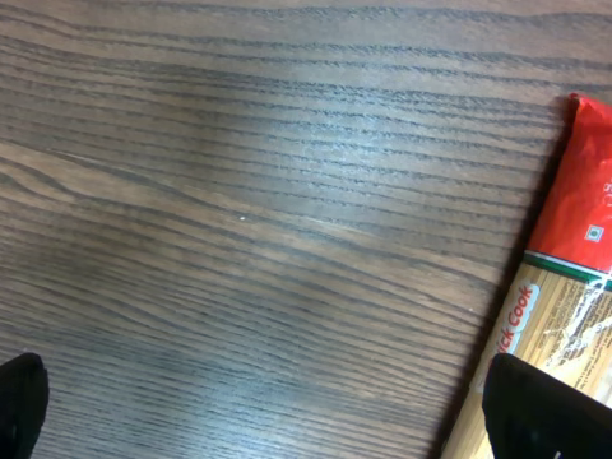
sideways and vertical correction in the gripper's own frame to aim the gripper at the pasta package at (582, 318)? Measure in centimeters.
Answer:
13.0 cm right, 3.1 cm down
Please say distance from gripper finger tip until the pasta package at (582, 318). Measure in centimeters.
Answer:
~14.7 cm
